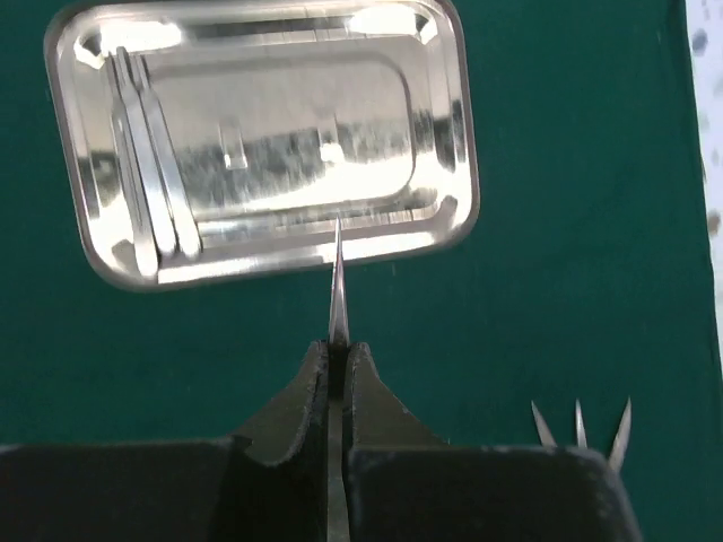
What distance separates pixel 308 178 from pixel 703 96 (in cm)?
29.8

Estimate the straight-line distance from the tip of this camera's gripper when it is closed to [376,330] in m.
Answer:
0.149

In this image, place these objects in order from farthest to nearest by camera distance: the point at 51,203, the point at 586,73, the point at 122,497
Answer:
the point at 586,73 > the point at 51,203 > the point at 122,497

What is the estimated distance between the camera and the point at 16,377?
262mm

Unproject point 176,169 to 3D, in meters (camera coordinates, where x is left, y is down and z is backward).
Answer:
(0.117, -0.064, -0.267)

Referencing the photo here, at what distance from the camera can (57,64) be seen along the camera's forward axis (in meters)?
0.250

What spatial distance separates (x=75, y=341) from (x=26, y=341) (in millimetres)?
27

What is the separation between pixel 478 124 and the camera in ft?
0.973

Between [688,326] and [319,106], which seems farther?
[688,326]

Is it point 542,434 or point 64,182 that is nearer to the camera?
point 64,182

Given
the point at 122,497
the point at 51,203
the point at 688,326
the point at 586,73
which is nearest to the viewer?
the point at 122,497

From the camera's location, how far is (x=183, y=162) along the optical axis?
0.267 meters

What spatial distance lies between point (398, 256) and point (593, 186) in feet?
0.501

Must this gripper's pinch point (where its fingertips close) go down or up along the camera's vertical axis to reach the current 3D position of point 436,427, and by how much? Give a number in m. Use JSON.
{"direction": "down", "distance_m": 0.084}

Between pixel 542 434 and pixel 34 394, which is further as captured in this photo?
pixel 542 434

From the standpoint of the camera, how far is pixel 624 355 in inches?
13.06

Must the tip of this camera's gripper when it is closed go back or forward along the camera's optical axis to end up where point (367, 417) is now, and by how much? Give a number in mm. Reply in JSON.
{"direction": "back", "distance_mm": 64}

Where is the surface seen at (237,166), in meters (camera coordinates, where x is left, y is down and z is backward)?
(0.081, -0.067, -0.273)

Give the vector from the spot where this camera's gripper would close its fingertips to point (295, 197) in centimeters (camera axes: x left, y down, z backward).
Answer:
(3.9, -7.4, -13.2)

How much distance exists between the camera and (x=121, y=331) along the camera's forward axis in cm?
26.9

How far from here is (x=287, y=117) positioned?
0.276m

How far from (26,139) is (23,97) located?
0.92 inches

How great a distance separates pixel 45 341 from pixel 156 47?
18.8 centimetres

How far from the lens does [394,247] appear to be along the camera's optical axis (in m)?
0.293

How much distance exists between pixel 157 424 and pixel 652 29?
43.3 centimetres

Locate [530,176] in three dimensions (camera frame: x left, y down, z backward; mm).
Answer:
(-113, -68, -306)

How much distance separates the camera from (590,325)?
1.064ft
